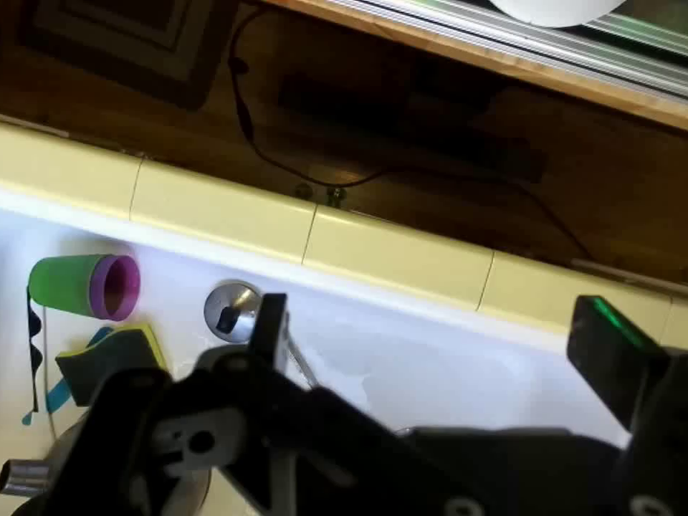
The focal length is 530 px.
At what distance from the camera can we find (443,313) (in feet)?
1.519

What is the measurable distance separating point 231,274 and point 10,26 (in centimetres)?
131.5

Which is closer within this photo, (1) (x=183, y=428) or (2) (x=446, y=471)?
(2) (x=446, y=471)

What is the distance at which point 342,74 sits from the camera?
1.398 meters

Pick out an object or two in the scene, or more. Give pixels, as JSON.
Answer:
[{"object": "sponge", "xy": [109, 362]}]

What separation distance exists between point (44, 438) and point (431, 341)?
1.736ft

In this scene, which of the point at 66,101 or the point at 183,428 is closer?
the point at 183,428

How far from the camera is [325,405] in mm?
93

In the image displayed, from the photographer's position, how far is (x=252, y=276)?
0.636 meters

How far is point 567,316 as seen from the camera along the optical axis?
449mm

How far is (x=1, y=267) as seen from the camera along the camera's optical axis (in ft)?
2.099

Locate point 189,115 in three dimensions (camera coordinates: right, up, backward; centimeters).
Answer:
(-43.0, 39.8, -145.3)

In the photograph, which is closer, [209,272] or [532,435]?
[532,435]

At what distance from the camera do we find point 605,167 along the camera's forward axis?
1.398m

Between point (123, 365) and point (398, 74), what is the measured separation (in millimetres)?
1055

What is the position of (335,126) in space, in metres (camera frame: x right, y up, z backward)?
(-0.025, 0.353, -1.413)

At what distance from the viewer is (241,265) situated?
1.572ft

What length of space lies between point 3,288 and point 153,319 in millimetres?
195
